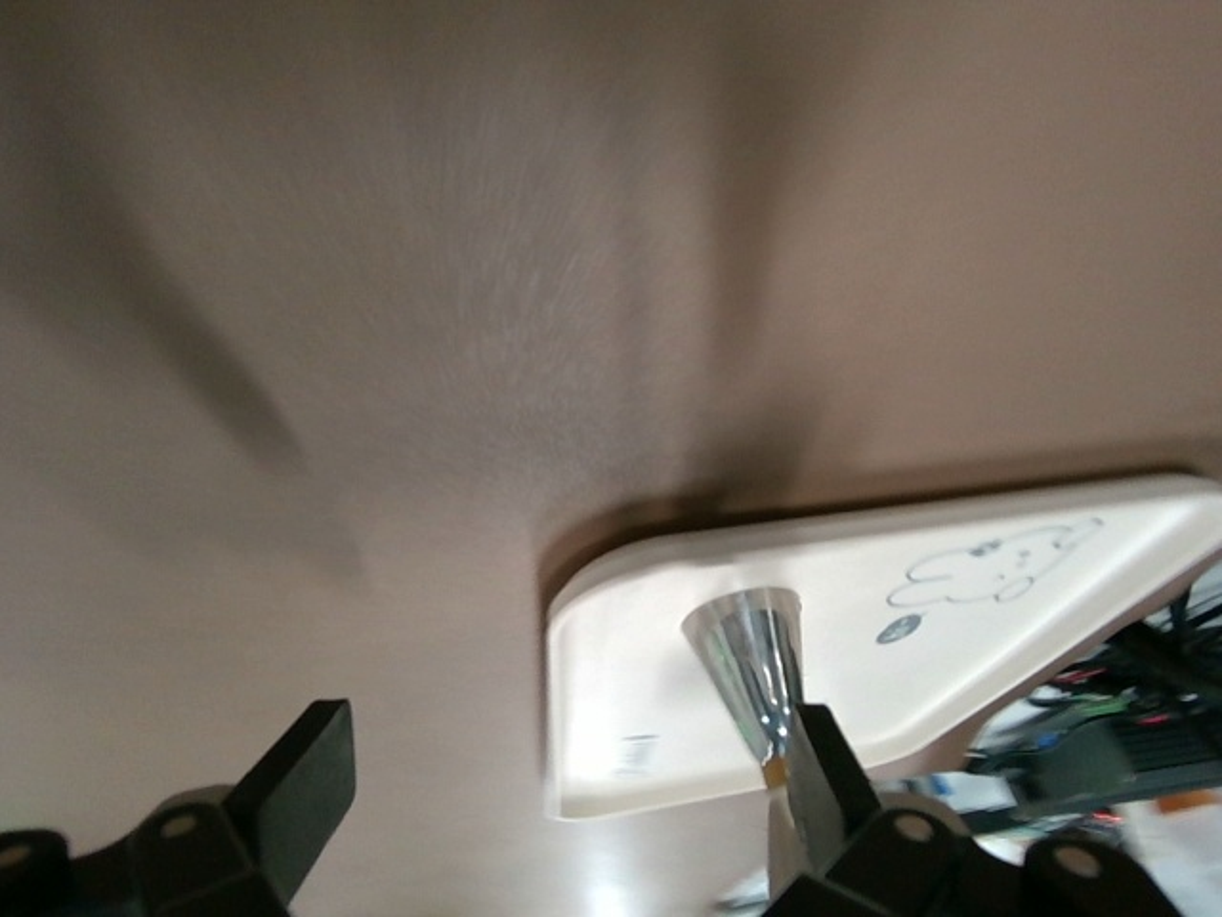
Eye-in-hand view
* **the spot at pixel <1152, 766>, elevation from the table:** 0.042 m
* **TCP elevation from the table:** 0.053 m
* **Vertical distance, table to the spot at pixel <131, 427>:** 0.000 m
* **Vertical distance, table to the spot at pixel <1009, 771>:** 0.016 m
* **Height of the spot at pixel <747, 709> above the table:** 0.033 m
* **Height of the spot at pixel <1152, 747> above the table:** 0.032 m
